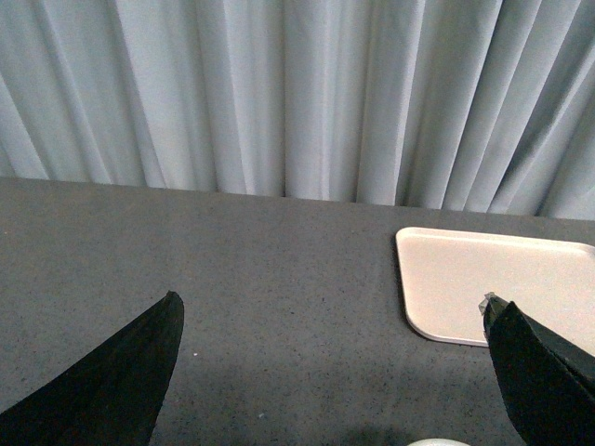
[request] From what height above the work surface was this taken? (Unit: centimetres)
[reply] About 29.8 cm.
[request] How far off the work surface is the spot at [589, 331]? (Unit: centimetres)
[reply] About 0.0 cm.
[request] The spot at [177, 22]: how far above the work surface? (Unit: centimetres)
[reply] About 28.7 cm.
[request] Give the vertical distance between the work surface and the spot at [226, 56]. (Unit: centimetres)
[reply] About 24.3 cm.
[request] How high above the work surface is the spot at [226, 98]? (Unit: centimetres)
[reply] About 18.1 cm.
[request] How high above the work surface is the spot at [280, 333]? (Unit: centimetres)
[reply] About 0.0 cm.
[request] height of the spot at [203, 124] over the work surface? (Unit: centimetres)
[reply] About 13.0 cm.
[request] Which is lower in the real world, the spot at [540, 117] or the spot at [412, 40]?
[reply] The spot at [540, 117].
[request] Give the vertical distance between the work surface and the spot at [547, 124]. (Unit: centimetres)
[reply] About 16.6 cm.
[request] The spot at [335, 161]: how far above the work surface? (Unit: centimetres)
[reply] About 7.6 cm.
